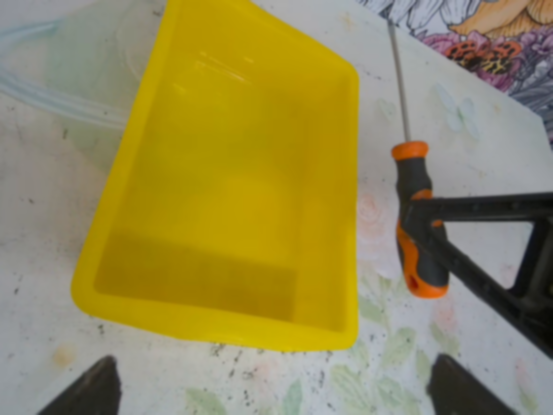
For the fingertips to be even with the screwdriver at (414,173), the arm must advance 0.10 m.
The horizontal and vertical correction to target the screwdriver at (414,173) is 0.08 m right and 0.02 m up.
